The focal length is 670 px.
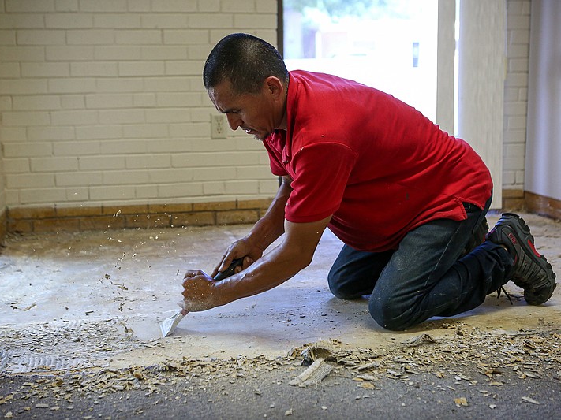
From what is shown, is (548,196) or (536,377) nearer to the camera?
(536,377)

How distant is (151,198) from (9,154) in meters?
0.96

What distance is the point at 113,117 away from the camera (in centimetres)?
447

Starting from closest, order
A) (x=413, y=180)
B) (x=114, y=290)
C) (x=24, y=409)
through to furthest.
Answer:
(x=24, y=409), (x=413, y=180), (x=114, y=290)

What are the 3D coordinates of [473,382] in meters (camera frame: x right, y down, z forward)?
(0.58, 0.52, 2.04)

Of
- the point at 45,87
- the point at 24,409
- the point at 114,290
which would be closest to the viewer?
the point at 24,409

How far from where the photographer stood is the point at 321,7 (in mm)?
4749

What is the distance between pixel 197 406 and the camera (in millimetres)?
1932

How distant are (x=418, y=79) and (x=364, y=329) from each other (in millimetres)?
2816

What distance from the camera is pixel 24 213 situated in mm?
4468

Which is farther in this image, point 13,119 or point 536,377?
point 13,119

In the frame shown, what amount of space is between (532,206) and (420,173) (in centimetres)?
288

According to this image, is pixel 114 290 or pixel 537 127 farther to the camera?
pixel 537 127

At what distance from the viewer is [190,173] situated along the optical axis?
4.62 m

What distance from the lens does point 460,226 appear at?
2.48 meters

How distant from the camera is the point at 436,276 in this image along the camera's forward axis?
248 cm

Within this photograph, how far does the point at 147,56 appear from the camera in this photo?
14.6 ft

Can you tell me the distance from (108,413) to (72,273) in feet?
5.54

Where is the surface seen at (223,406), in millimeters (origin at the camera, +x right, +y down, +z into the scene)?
(-162, 564, 1926)

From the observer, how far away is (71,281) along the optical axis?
331 cm

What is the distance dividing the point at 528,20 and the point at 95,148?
3242 mm

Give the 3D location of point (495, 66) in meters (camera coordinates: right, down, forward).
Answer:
(1.55, -1.03, 4.83)

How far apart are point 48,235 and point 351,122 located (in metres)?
2.89
